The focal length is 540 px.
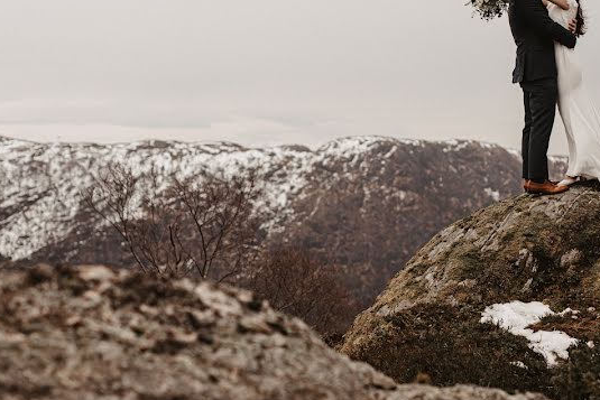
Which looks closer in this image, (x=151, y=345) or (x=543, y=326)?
(x=151, y=345)

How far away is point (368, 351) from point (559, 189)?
6.28m

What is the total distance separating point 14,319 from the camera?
9.65 ft

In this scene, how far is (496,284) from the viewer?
38.7 ft

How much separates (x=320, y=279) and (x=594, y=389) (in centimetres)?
4825

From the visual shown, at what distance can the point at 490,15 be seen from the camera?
36.9ft

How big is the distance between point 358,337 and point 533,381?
4.04 m

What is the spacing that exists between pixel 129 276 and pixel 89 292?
0.30 meters

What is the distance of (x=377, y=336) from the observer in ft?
35.1

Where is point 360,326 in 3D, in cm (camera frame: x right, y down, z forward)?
(142, 295, 1261)

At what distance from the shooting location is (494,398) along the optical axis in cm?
385

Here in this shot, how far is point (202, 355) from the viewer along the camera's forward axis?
3.23 meters

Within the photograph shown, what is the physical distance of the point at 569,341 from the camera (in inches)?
369

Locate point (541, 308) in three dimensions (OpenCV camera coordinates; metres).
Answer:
(4.90, 2.21, 10.90)

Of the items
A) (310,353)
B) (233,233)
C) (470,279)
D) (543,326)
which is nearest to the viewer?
(310,353)

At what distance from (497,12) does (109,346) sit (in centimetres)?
1082

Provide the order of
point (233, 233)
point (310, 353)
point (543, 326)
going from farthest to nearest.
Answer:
point (233, 233)
point (543, 326)
point (310, 353)

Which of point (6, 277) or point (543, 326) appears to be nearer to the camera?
point (6, 277)

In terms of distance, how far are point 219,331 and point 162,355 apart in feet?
1.38

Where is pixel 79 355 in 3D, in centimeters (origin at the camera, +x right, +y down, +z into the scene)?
(-116, 82, 289)

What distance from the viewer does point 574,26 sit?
10713mm

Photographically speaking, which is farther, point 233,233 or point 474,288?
point 233,233

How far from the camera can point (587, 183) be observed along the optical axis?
1229 centimetres
